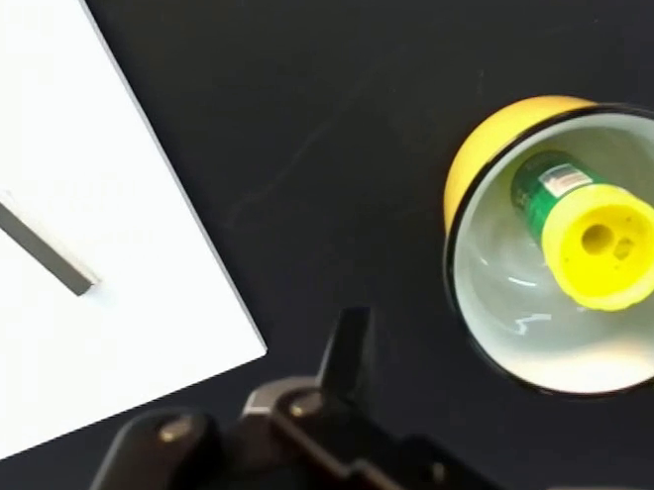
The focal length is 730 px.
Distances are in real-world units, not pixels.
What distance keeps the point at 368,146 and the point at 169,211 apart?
3.36 inches

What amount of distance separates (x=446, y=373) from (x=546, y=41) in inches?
5.96

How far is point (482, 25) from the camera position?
0.922 feet

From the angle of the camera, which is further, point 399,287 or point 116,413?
point 116,413

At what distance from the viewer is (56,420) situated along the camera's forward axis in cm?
34.6

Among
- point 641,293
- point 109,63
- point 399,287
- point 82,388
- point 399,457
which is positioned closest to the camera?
point 399,457

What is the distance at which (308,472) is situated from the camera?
105 mm

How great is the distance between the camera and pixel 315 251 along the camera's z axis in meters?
0.32

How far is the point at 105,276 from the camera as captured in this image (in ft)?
1.06

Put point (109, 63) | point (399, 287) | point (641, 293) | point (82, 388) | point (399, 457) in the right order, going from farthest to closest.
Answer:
point (82, 388)
point (399, 287)
point (109, 63)
point (641, 293)
point (399, 457)

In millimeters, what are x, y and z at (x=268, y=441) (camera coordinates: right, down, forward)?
(-9, 30, 114)

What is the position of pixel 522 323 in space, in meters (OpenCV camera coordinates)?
(0.073, 0.029, 0.264)

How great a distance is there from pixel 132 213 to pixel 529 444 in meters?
0.21

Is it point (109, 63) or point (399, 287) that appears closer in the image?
point (109, 63)

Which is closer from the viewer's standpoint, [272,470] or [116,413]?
[272,470]

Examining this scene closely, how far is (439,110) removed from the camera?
292mm

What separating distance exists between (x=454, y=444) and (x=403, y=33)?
0.618 ft

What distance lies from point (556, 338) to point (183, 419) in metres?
0.18

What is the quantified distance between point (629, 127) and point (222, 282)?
18.0 cm

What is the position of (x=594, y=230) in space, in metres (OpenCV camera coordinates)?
(0.073, -0.004, 0.191)

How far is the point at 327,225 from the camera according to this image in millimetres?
311

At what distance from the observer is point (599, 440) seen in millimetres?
331

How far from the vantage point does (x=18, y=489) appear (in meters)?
0.36
